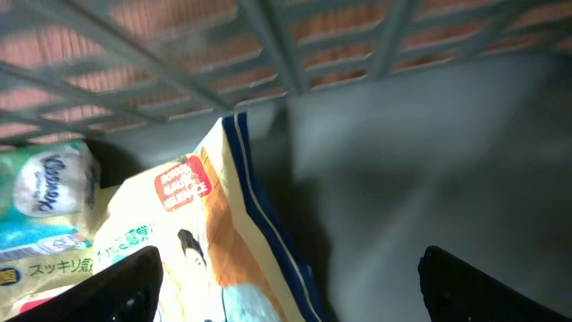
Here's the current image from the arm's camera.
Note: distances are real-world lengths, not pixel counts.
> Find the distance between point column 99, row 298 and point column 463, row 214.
They're about 15.8 cm apart.
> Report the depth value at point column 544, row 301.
It's about 14.5 cm away.
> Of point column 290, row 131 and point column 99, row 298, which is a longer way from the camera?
Point column 290, row 131, by depth.
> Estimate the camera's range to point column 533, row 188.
14.4 cm, roughly.
